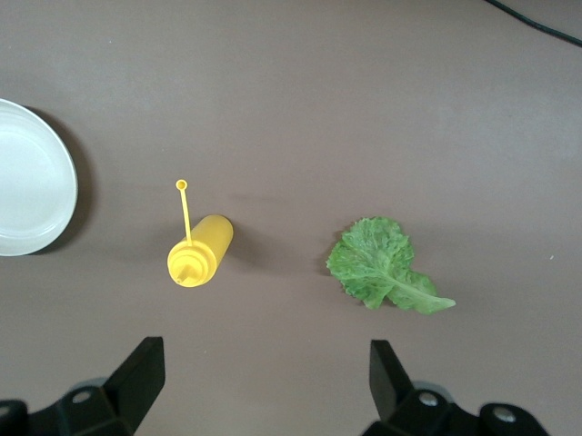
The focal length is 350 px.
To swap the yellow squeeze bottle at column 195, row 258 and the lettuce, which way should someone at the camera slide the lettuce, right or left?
left
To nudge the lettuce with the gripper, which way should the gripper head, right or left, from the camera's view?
right
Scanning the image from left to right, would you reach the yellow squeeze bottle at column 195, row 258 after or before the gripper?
before
